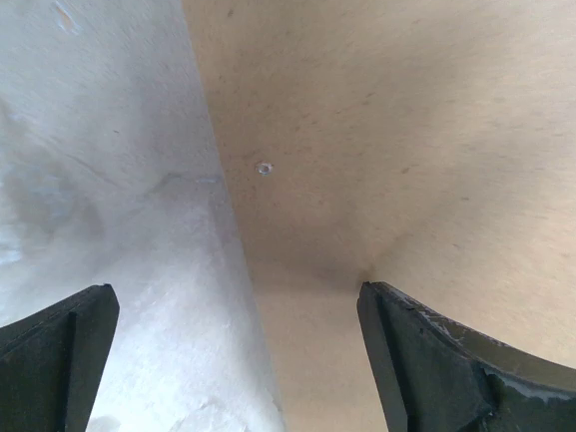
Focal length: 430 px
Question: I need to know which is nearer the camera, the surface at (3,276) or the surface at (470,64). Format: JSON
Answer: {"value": "surface at (470,64)"}

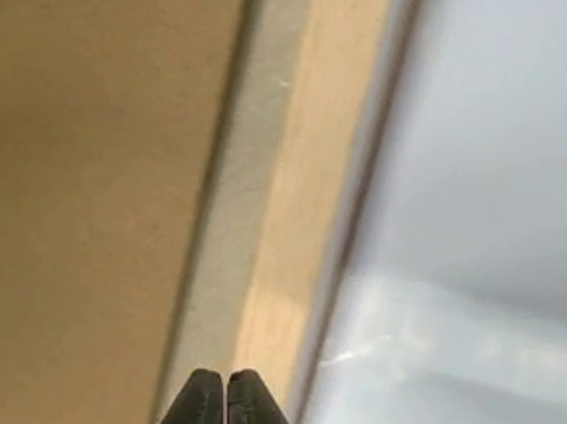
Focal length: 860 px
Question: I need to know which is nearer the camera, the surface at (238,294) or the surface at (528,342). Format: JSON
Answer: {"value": "surface at (528,342)"}

